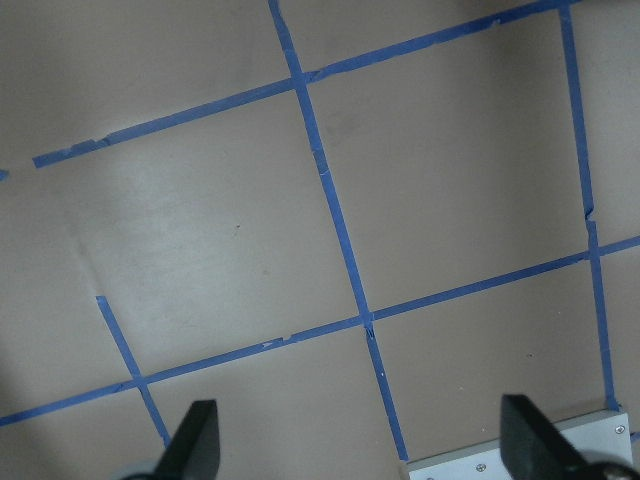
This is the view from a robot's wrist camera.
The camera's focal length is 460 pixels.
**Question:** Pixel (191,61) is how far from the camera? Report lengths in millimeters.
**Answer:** 397 mm.

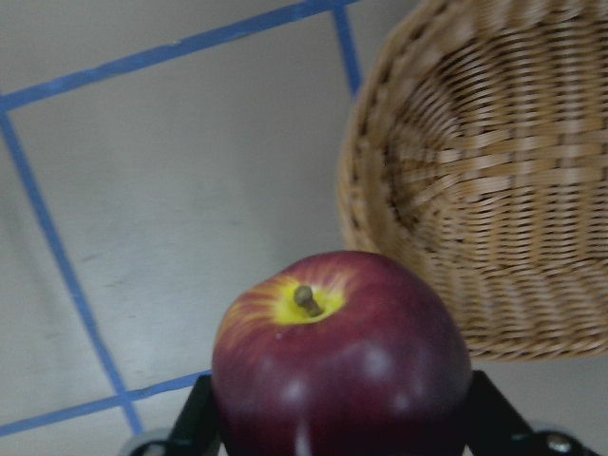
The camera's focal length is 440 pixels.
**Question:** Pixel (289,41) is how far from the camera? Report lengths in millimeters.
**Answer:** 281 mm.

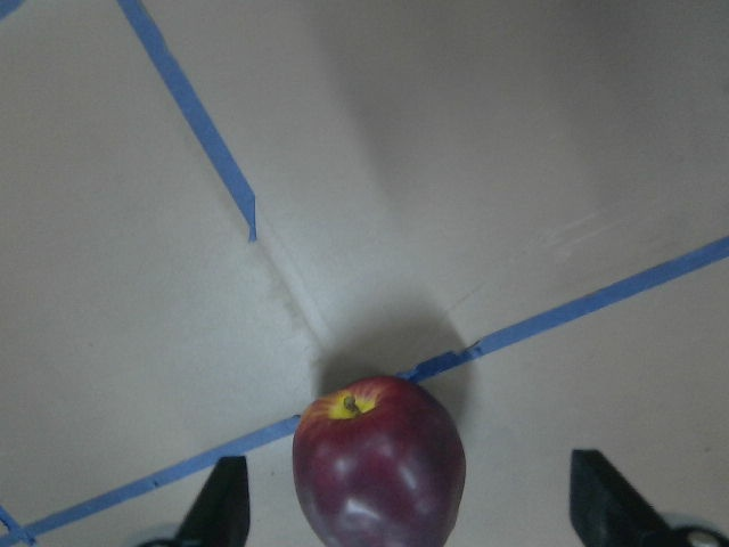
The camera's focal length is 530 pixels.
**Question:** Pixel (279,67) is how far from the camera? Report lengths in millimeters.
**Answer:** 206 mm.

